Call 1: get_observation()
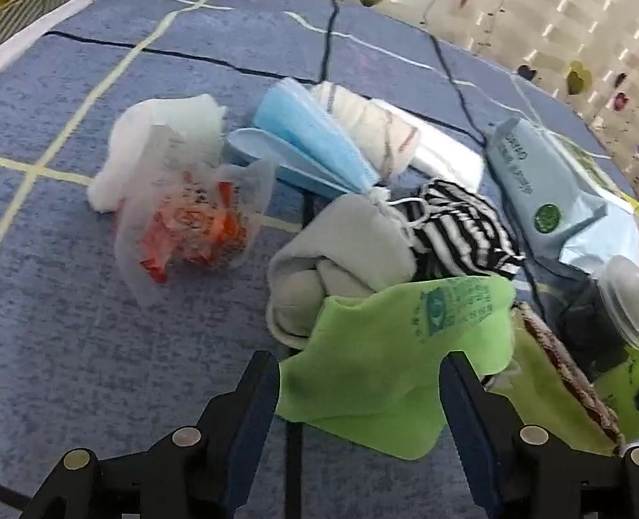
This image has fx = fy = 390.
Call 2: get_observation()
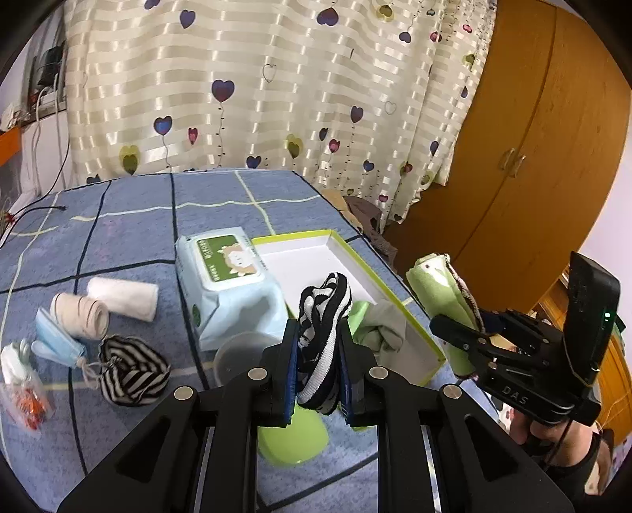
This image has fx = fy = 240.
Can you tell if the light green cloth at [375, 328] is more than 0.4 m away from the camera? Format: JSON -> {"result": false}
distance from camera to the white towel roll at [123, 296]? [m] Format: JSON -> {"result_m": 0.22}
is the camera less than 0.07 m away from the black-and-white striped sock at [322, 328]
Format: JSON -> {"result": false}
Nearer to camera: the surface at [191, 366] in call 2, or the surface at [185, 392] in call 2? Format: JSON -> {"result": "surface at [185, 392] in call 2"}
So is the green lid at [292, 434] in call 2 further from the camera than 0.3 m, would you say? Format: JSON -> {"result": false}
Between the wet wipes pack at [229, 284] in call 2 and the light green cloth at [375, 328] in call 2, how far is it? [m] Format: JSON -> {"result_m": 0.18}
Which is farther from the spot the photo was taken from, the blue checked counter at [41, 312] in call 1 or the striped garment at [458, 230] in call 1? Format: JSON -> {"result": "striped garment"}
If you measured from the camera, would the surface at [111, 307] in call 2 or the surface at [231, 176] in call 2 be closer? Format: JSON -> {"result": "surface at [111, 307] in call 2"}
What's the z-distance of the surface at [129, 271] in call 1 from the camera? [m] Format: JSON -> {"result_m": 0.15}
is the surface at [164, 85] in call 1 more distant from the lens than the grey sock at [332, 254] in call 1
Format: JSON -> {"result": true}
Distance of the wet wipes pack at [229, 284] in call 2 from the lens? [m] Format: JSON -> {"result_m": 0.22}
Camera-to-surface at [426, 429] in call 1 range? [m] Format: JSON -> {"result_m": 0.16}
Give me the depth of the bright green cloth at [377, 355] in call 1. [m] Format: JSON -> {"result_m": 0.12}
